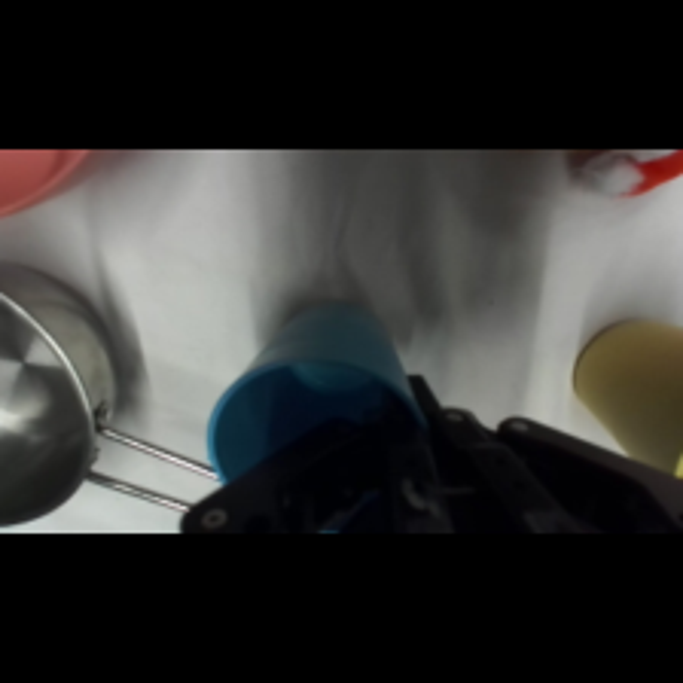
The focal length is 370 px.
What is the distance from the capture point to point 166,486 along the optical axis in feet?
0.782

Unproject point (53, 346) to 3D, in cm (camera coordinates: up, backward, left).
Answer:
(0.0, -15.1, 11.9)

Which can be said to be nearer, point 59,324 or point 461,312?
point 59,324

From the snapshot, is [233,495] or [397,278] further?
[397,278]

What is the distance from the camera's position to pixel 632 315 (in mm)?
199

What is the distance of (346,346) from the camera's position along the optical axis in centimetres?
12.4

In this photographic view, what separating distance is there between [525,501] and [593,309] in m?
0.162

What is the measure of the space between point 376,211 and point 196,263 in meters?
0.095

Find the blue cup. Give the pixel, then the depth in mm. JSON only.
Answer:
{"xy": [312, 388], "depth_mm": 198}

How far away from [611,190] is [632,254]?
1.97 inches

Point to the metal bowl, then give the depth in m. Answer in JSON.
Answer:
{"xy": [38, 404], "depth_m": 0.215}

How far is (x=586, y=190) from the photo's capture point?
0.177 metres

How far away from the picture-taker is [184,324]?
201mm

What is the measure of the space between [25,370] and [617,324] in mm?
329

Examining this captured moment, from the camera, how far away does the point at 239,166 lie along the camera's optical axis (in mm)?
174

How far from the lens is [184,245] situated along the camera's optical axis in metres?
0.186

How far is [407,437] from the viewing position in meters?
0.101

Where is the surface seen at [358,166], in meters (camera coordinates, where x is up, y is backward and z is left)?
(0.085, -0.174, -0.007)

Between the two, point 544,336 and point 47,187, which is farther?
point 544,336
